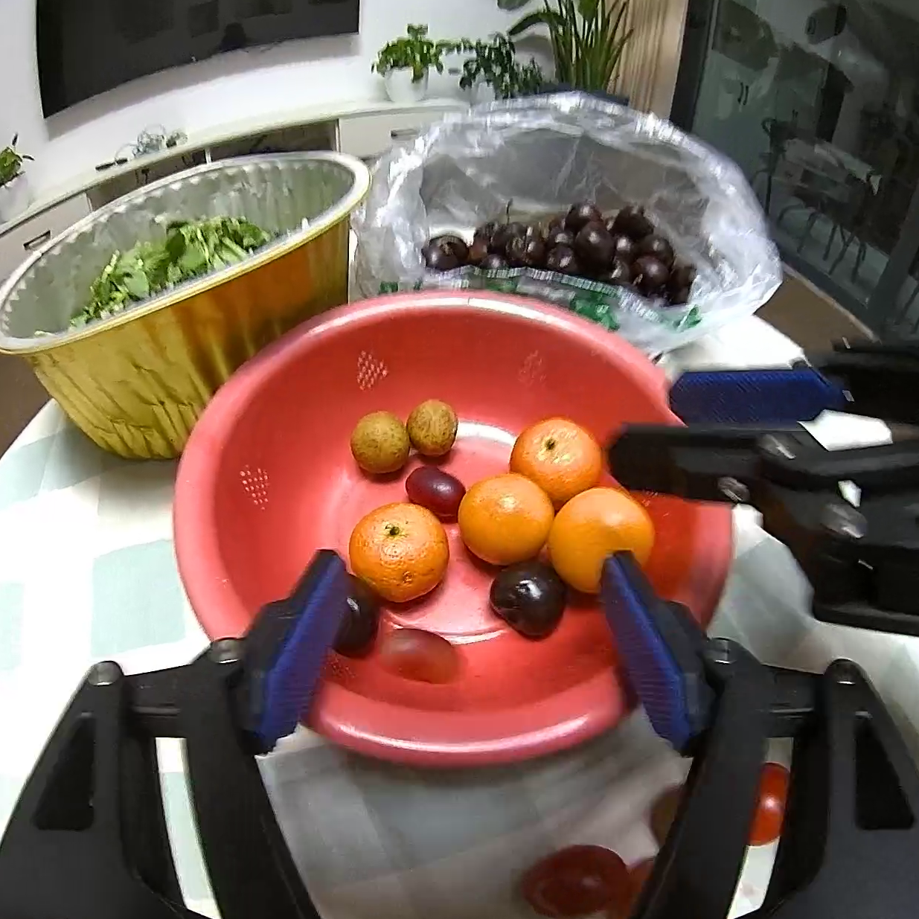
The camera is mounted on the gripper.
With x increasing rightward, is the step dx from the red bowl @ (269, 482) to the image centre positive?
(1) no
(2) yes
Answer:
2
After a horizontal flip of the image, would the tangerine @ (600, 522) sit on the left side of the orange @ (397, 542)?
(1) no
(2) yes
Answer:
2
